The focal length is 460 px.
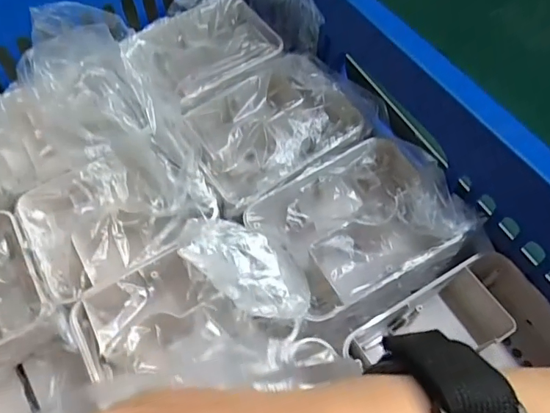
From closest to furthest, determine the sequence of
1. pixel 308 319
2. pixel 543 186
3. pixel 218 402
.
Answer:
pixel 218 402 → pixel 543 186 → pixel 308 319

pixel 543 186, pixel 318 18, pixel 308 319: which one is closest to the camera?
pixel 543 186

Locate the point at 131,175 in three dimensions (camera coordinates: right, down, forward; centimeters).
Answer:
(-11.0, -2.4, 35.4)

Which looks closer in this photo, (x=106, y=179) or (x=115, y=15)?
(x=106, y=179)

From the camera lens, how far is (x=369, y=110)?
1.198 feet

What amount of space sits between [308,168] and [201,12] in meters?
0.200

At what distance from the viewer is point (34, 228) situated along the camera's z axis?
326 millimetres

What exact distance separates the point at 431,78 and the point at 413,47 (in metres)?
0.026

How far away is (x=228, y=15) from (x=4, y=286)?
298 mm

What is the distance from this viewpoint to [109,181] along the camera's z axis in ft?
1.131

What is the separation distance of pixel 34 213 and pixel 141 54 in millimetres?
164

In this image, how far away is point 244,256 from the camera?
11.70 inches

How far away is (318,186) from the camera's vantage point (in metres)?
0.350

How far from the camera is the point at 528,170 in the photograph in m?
0.258

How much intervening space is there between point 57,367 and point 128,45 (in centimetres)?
26.7

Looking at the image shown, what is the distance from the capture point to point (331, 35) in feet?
1.194

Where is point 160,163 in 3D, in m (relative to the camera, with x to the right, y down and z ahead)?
(-0.083, -0.031, 0.333)

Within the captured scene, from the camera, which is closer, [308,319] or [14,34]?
[308,319]

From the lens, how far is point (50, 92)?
12.04 inches

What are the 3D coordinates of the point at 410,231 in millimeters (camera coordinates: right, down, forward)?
(89, 16, 308)

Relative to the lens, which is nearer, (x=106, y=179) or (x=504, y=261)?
(x=504, y=261)

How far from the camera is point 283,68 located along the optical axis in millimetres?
384

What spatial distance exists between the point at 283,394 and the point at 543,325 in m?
0.231
